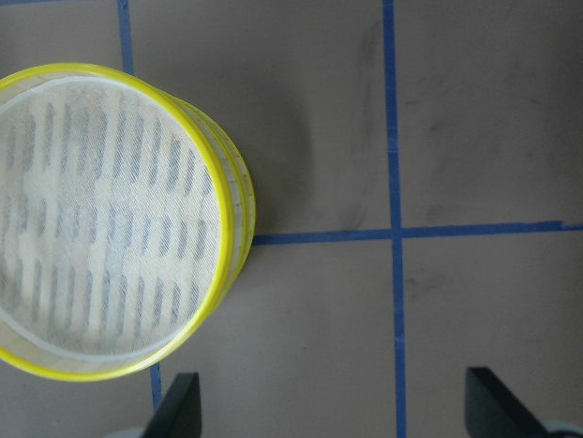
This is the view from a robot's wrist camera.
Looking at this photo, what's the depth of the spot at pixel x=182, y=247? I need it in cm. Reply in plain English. Estimated at 33.9 cm.
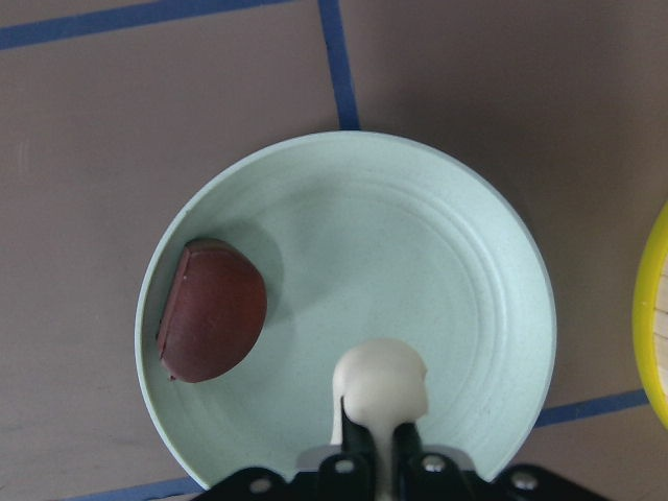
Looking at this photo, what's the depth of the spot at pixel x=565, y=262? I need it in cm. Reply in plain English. Estimated at 25.5 cm.
